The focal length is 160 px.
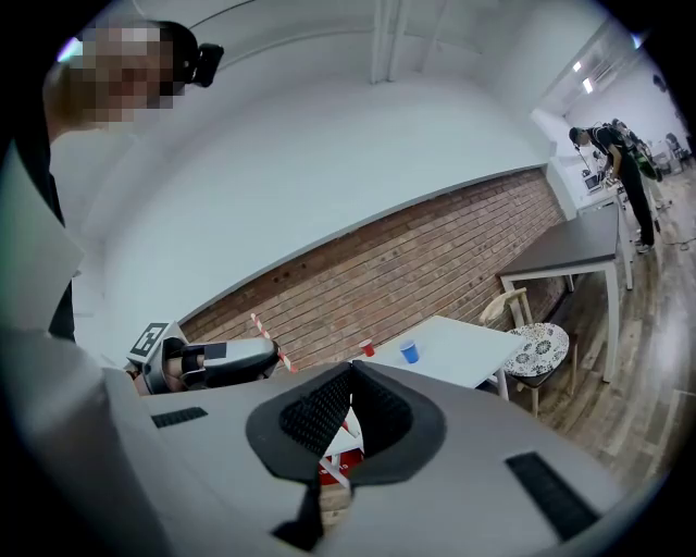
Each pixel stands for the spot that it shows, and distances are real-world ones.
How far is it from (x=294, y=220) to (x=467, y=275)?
1193 mm

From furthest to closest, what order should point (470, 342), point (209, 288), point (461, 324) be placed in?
point (209, 288) > point (461, 324) > point (470, 342)

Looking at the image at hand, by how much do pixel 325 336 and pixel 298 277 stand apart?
0.40 metres

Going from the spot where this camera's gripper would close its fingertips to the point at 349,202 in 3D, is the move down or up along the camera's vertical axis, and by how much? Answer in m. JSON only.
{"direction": "up", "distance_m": 0.491}

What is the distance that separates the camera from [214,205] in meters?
0.87

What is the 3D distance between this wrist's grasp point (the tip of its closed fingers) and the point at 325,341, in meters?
0.94

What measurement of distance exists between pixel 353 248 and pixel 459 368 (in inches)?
32.57

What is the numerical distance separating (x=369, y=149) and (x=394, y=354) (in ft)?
4.13

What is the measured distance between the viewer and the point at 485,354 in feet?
1.38

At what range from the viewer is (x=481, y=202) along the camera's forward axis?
41.94 inches

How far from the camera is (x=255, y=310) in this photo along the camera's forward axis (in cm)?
98.6

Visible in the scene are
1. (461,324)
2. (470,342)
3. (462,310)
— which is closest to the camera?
(470,342)

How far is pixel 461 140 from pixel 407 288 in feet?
4.33

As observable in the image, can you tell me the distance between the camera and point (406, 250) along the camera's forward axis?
1.02 meters

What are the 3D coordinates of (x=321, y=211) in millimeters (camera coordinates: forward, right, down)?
(888, -170, -384)

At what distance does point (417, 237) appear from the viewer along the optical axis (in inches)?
40.66

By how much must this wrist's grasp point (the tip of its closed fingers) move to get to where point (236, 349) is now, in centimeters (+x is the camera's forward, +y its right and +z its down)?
(3.8, -11.4, 2.2)

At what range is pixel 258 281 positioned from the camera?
3.284ft

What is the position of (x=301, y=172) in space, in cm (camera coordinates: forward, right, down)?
(90.6, -31.1, -67.2)

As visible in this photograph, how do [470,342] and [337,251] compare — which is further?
[337,251]

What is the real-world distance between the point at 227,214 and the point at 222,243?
7.46 inches

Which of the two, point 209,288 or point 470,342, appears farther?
point 209,288

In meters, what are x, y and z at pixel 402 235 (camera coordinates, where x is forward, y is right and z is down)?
(1.032, 0.340, -0.285)

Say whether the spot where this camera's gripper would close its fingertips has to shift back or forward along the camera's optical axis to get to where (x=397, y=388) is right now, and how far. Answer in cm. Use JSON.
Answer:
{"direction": "back", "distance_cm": 3.9}

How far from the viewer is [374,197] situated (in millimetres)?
899

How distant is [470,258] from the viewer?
40.45 inches

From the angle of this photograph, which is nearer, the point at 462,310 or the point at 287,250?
the point at 287,250
